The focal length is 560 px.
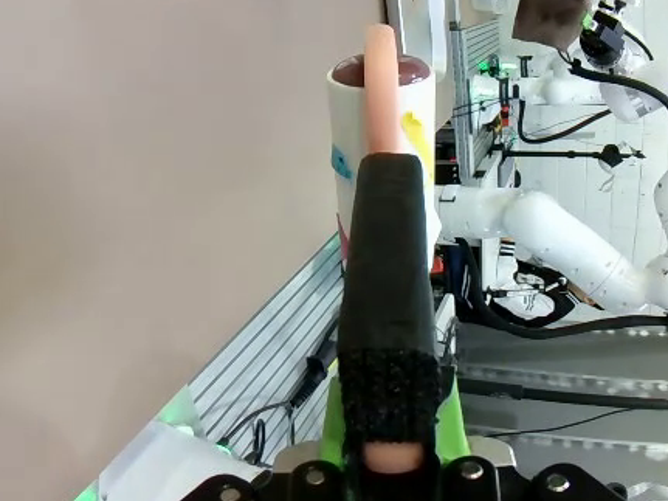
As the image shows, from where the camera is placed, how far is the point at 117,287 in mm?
384

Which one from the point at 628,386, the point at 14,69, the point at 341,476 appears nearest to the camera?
the point at 341,476

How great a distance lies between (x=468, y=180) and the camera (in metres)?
2.313

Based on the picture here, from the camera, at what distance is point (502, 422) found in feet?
11.446

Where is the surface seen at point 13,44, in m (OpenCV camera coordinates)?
(-0.190, -0.119, 0.279)

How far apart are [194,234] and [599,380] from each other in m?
3.952

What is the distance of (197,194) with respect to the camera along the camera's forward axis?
0.458m

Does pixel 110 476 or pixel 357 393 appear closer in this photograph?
pixel 357 393

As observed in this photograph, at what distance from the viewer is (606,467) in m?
3.030

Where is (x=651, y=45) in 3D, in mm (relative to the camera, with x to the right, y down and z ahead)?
(2113, -1346, 3155)

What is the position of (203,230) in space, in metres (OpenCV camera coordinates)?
(-0.111, -0.017, 0.471)

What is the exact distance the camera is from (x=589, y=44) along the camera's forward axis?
0.921 meters

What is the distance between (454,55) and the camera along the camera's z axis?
202.3 cm

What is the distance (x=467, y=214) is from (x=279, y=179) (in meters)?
0.642

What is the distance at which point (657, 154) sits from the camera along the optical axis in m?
3.404

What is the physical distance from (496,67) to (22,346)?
8.204ft

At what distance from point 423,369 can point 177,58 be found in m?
0.384

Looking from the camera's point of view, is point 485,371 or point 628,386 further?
point 485,371

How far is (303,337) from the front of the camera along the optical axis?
948 millimetres

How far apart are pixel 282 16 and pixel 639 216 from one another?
152.31 inches

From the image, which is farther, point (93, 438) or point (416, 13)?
point (416, 13)

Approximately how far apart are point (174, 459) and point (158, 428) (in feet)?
0.150

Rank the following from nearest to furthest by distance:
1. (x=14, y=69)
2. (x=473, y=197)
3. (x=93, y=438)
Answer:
(x=14, y=69), (x=93, y=438), (x=473, y=197)
